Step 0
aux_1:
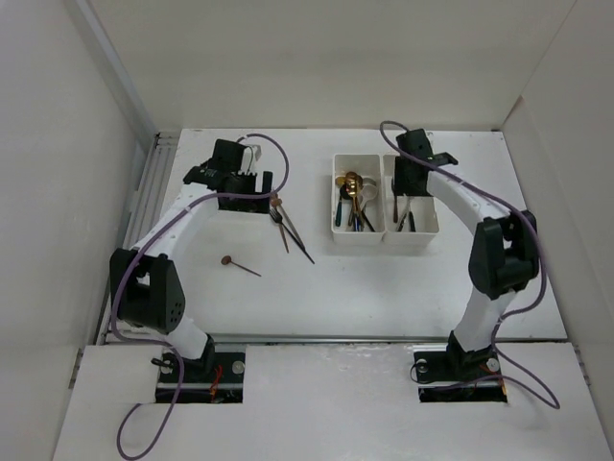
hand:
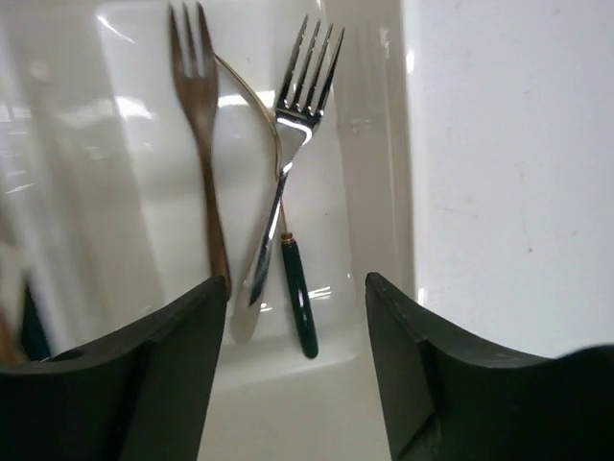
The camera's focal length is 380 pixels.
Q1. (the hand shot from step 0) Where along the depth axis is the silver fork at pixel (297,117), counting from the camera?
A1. About 21.5 cm.

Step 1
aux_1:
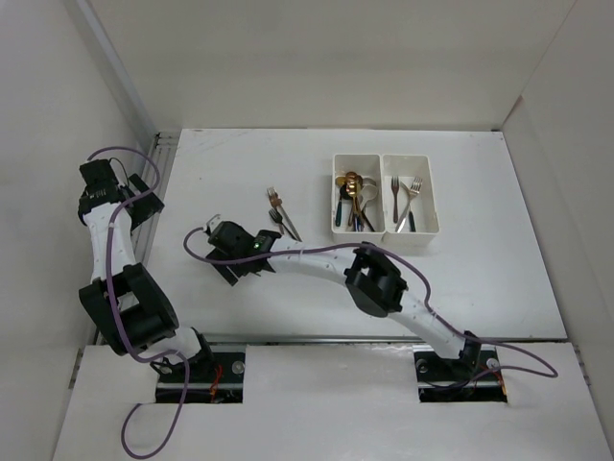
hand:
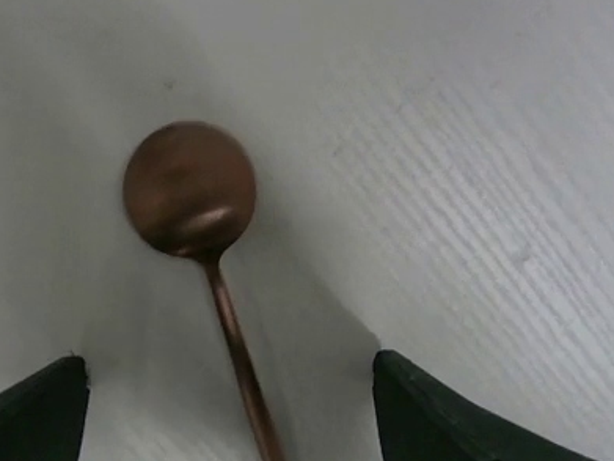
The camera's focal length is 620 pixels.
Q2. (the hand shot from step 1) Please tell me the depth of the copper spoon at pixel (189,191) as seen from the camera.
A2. About 14.1 cm.

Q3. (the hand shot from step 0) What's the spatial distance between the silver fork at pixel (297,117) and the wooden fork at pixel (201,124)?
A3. About 5.4 cm.

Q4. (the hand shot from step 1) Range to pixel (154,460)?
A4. About 15.2 cm.

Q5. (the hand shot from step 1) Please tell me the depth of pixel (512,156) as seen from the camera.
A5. About 14.8 cm.

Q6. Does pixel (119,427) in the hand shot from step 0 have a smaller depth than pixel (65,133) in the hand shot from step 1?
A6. Yes.

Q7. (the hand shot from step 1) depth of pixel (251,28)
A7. About 14.0 cm.

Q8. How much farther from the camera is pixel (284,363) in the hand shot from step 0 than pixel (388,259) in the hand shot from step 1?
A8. 11.4 cm.

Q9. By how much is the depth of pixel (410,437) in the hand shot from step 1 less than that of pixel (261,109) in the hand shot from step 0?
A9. 10.4 cm.

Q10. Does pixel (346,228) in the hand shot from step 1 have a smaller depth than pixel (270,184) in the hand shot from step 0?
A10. Yes.

